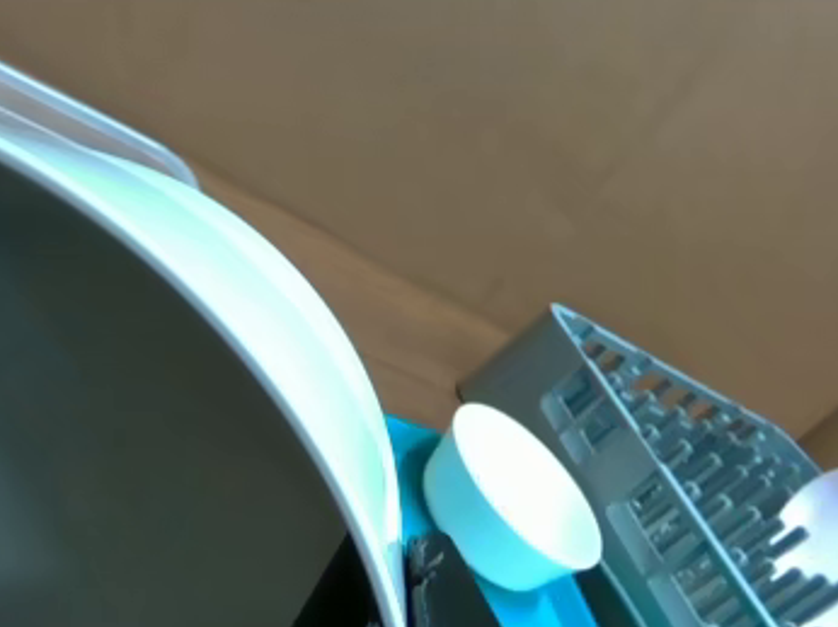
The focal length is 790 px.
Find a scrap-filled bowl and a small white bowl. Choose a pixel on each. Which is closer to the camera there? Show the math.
Scrap-filled bowl: at (6, 453), depth ≈ 13.6 cm
Small white bowl: at (497, 526), depth ≈ 42.3 cm
Compare the depths: 13.6 < 42.3
Closer: scrap-filled bowl
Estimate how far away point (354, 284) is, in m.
0.658
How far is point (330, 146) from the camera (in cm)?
65.5
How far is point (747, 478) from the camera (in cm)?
71.3
